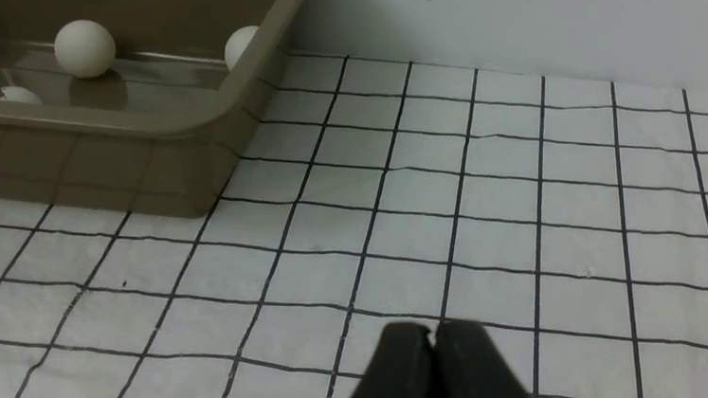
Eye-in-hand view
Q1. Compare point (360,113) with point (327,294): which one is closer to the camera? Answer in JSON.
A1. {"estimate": "point (327,294)"}

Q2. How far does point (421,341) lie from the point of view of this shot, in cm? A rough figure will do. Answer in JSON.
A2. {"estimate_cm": 11}

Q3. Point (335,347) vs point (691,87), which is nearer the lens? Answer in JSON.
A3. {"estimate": "point (335,347)"}

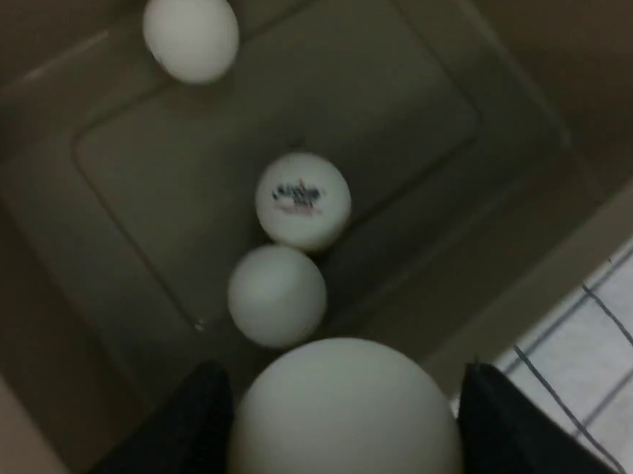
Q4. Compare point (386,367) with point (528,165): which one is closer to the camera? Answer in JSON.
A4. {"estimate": "point (386,367)"}

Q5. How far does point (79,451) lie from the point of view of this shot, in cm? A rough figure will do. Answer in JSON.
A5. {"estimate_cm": 18}

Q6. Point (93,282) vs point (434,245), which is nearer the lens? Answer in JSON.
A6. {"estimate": "point (93,282)"}

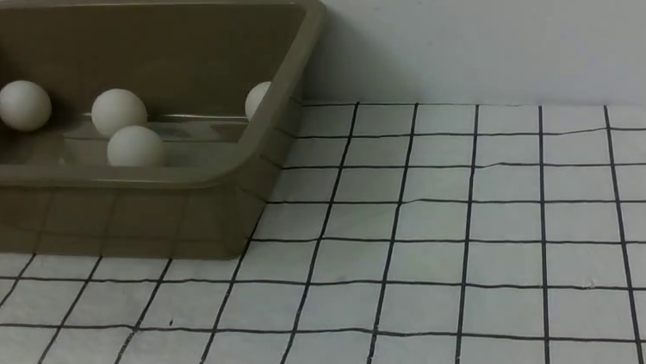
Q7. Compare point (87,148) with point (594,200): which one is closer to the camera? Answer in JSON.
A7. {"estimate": "point (594,200)"}

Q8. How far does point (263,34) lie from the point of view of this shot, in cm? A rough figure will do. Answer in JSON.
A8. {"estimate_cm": 60}

